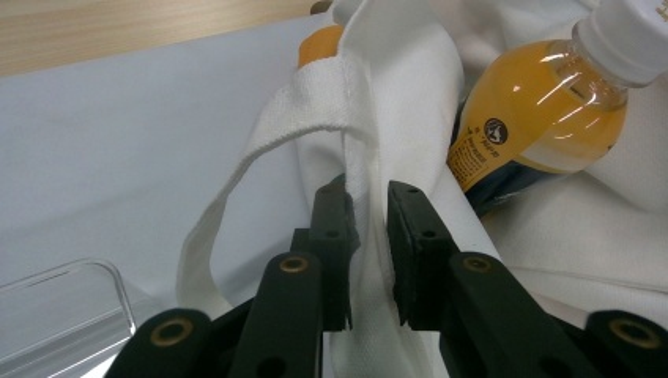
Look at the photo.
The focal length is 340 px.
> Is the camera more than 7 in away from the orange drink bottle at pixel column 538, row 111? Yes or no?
no
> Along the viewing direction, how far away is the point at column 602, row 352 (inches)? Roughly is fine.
Somewhere near 2 in.
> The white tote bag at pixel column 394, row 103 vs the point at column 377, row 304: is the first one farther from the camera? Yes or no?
yes
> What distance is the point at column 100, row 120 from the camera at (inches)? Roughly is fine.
I'd say 9 in.
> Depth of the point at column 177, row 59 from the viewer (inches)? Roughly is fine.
10 in.
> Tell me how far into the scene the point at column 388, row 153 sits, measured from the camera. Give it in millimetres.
Somewhere near 140 mm.
